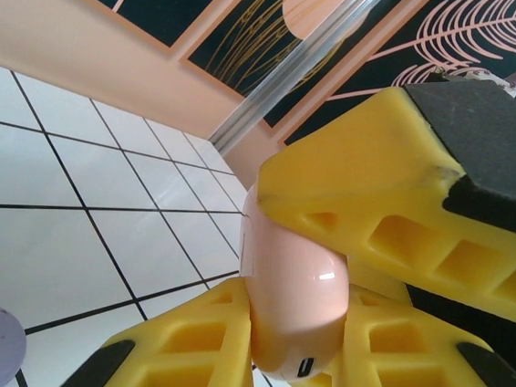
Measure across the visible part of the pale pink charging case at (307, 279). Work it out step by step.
Actual span: about 2.1 cm
Endpoints: (247, 286), (347, 275)
Span in pixels = sqrt((347 - 247)^2 + (286 - 275)^2) = 101 px
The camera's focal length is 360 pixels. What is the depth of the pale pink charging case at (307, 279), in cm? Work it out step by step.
Depth = focal length * actual span / span in pixels = 360 * 2.1 / 101 = 7.5 cm
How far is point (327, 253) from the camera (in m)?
0.07
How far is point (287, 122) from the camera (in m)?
0.79
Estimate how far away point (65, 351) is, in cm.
22.5
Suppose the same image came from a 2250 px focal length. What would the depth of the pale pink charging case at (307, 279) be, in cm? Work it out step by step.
Depth = focal length * actual span / span in pixels = 2250 * 2.1 / 101 = 46.8 cm
